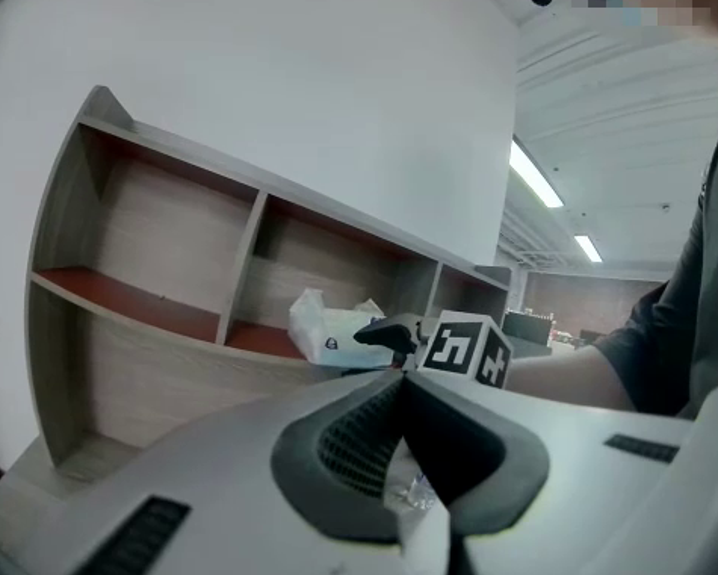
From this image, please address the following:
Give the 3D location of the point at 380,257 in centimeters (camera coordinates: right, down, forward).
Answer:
(4.5, -6.4, 49.3)

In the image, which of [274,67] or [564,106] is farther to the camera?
[564,106]

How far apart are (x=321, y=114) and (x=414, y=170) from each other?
0.252 metres

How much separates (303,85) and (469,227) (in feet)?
1.827

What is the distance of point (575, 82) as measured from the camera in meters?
0.765

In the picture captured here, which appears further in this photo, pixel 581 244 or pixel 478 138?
pixel 581 244

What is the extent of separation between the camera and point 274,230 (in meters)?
0.403

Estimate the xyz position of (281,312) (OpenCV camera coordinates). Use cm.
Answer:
(-14.4, 4.7, 42.9)

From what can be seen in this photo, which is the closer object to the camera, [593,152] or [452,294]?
[452,294]

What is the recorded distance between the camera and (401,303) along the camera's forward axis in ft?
1.543

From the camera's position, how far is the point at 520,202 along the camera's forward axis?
2662 mm

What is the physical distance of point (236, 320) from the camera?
15.40 inches

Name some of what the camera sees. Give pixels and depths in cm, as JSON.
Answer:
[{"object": "pack", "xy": [322, 333], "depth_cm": 32.0}]

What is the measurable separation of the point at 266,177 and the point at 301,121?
0.141 meters

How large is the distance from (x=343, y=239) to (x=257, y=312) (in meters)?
0.213

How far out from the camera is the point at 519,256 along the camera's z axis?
402.0 centimetres

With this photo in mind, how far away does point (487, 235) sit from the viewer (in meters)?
0.634

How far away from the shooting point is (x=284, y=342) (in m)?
0.368
